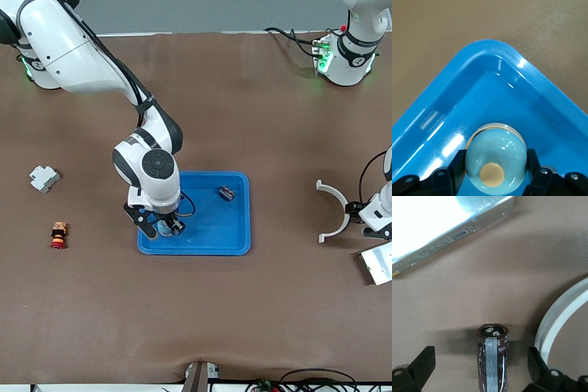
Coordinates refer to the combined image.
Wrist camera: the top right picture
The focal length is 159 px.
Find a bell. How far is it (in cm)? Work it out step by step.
Position in the image: (494, 157)
Edge pixels: (465, 159), (527, 159)
Apparent size = 527 - 465 = 62 px
Real size ≈ 5.5 cm
Distance = focal length × real size / apparent size = 159 × 5.5 / 62 = 14.1 cm
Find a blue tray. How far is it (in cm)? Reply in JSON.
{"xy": [485, 46], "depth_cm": 13.8}
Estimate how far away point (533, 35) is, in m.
0.169
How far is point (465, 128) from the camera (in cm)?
17.0
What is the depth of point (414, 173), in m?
0.173
